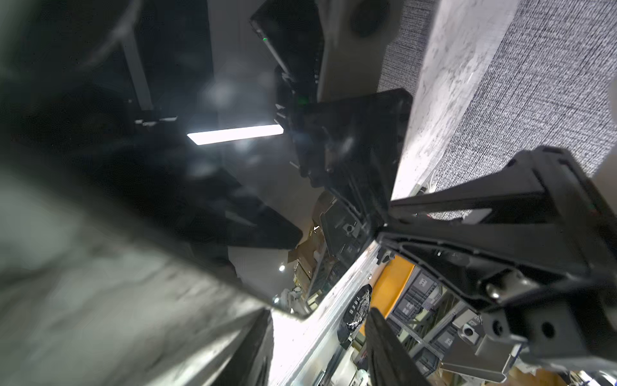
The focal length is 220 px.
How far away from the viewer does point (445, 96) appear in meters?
0.199

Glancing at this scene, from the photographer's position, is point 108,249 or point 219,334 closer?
point 108,249

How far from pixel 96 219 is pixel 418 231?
0.119m

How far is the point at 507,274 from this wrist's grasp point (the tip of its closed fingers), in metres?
0.101

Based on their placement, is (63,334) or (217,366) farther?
(217,366)

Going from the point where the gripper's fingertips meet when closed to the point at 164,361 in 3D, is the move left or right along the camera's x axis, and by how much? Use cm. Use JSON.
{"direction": "left", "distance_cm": 3.9}

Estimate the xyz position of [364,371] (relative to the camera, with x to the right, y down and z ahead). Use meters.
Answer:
(0.018, 0.060, 0.080)

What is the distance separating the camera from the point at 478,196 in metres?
0.113

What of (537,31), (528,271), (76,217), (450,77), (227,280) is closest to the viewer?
(76,217)

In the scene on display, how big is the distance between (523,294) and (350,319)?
9.23 inches

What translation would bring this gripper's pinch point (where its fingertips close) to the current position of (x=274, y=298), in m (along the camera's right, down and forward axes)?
(-0.018, -0.010, 0.001)

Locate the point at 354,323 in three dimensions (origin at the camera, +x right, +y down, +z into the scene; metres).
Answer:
(0.053, 0.166, 0.306)

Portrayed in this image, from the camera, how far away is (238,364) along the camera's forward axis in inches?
2.57

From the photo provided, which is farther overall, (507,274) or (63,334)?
(507,274)

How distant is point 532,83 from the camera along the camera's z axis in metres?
0.454

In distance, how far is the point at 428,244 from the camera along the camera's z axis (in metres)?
0.113

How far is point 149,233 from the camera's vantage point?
37 mm

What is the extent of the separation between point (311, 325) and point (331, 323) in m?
0.111

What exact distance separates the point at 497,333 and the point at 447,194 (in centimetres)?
8.0

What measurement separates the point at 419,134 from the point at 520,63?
19.05 inches

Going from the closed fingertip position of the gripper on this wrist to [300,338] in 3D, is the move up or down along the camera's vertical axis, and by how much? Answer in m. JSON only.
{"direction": "down", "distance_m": 0.054}

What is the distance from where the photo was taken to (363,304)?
0.341 meters

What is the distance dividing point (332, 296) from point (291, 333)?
6.5cm

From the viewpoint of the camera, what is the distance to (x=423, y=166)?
310mm

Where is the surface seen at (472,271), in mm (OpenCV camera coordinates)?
(91, 40, 126)

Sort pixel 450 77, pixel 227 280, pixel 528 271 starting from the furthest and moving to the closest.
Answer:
pixel 450 77 > pixel 528 271 > pixel 227 280

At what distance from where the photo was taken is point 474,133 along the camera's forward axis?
54.6 centimetres
